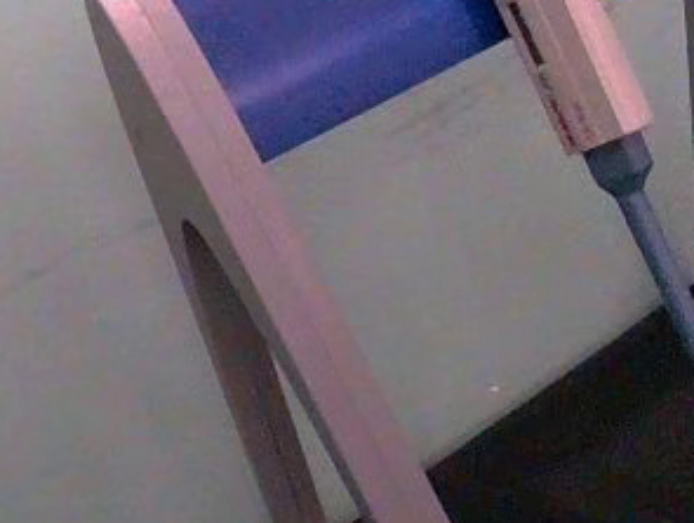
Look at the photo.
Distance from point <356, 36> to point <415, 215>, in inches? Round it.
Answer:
About 9 inches.
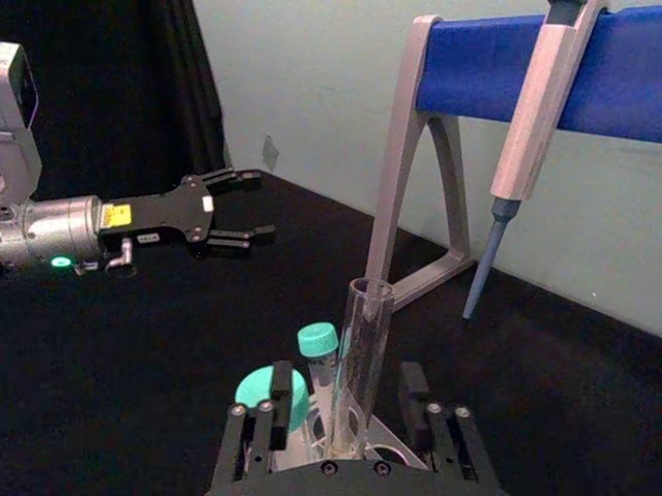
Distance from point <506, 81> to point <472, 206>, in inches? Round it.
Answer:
About 9 inches.
